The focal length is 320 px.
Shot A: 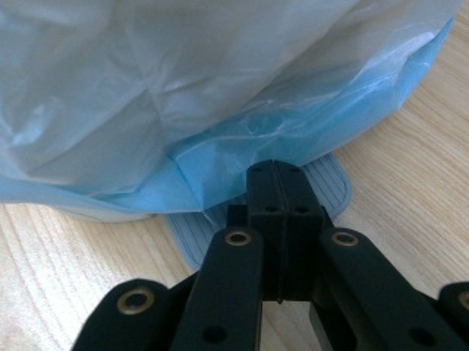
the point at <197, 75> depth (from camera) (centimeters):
6.1
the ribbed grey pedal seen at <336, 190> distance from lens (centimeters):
13.3
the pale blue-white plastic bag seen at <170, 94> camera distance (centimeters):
6.3
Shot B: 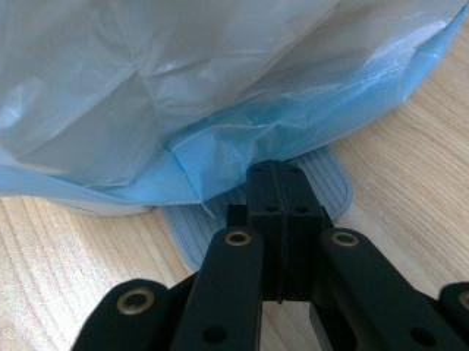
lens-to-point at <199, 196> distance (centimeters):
9.6
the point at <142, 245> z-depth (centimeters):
12.0
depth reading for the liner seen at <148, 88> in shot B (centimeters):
6.2
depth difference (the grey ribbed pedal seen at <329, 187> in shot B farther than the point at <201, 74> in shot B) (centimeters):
6.3
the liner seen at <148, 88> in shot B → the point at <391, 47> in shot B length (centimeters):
8.2
